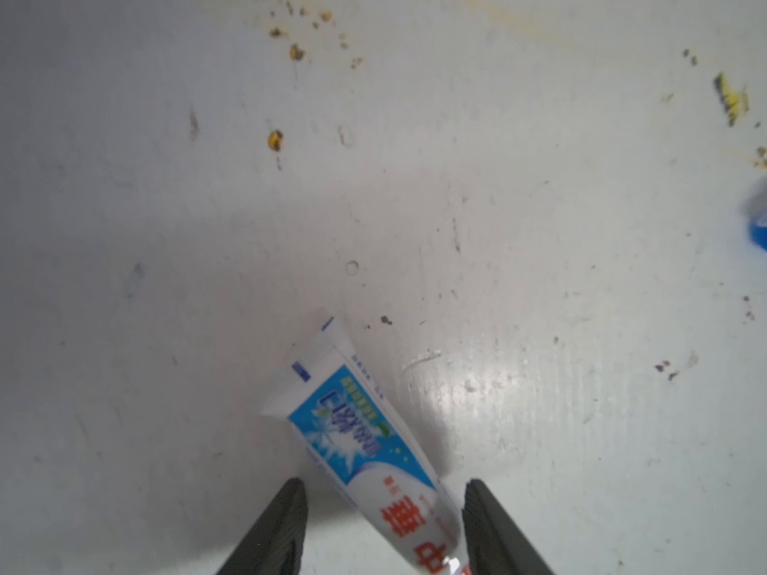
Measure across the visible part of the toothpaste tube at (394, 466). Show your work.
Actual size ≈ 6.5 cm
Opposite edges: (292, 359), (459, 535)
Size in pixels = √((459 − 292)² + (535 − 359)²) = 243 px
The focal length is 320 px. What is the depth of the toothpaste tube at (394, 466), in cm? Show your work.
Depth = focal length × actual size ÷ size in pixels = 320 × 6.5 ÷ 243 = 8.6 cm
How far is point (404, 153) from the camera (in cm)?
8.6
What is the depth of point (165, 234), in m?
0.080
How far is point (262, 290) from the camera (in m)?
0.086
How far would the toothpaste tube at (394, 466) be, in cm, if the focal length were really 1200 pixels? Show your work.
Depth = focal length × actual size ÷ size in pixels = 1200 × 6.5 ÷ 243 = 32.1 cm
